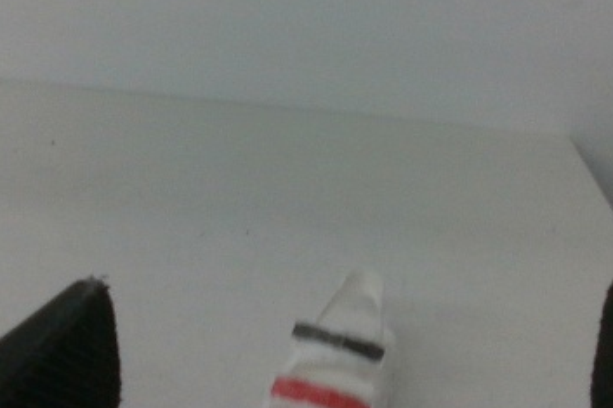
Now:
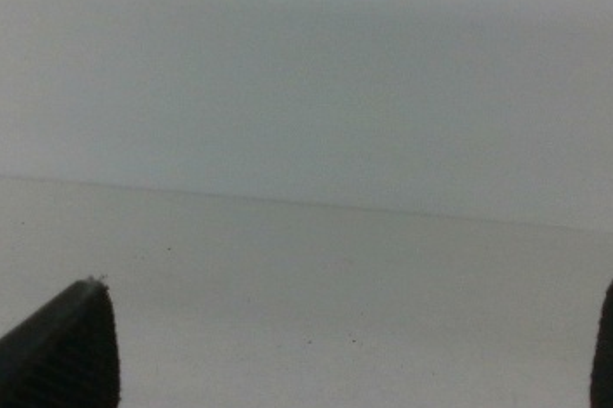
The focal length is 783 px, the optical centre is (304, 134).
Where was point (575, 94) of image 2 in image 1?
out of view
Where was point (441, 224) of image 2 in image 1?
[339, 121]
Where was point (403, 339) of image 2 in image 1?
[297, 229]
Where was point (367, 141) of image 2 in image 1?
[265, 35]
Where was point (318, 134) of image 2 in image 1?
[215, 27]
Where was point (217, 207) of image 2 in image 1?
[110, 103]
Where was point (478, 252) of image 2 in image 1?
[374, 147]
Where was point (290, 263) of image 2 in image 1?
[185, 157]
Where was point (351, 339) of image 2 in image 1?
[245, 230]
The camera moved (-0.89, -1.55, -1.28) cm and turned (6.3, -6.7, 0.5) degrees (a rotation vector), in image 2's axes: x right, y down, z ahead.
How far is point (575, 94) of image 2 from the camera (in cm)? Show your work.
Match in image 1: out of view, so can't triangulate
Depth ≈ 61.4 cm
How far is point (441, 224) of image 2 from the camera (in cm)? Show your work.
Match in image 1: (339, 121)
Lens distortion: small
Without the rotation = (339, 121) rotated by (-6.3, 6.7, -0.5) degrees = (432, 207)
Parallax in y = 207 - 224 = -17 px
Pixels from centre = 207 - 134 = 73 px
Depth = (focal length · move down - pixels from centre · move ahead) / parallax = (783 · (-1.55) - 73 · (-1.28)) / (-17) = (-1213.65 - (-93.44)) / (-17) = -1120.21 / (-17) = 65.9 cm
